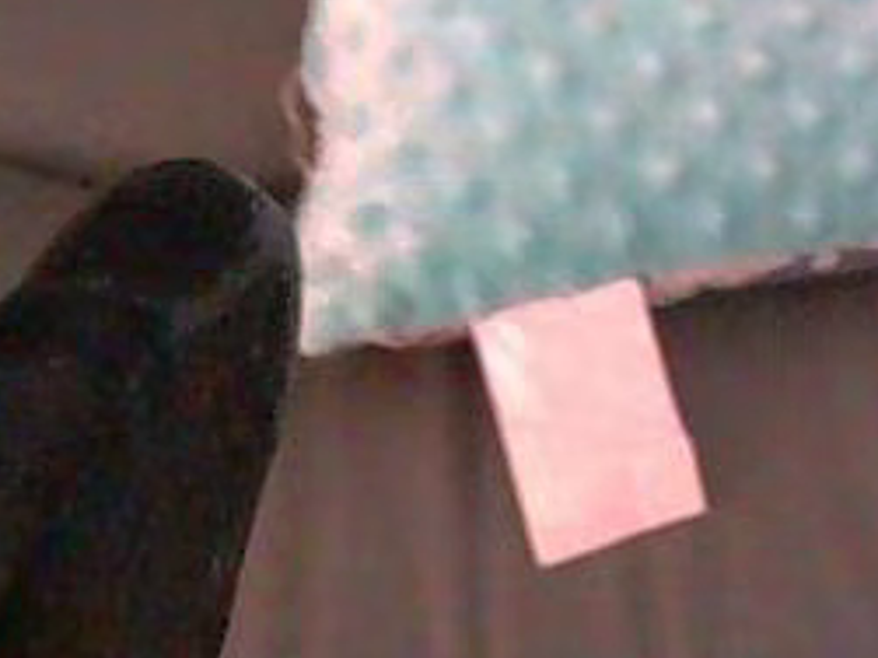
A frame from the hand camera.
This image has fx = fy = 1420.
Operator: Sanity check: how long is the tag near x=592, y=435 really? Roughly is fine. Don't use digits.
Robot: seven centimetres
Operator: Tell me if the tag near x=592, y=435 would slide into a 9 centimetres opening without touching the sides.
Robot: yes
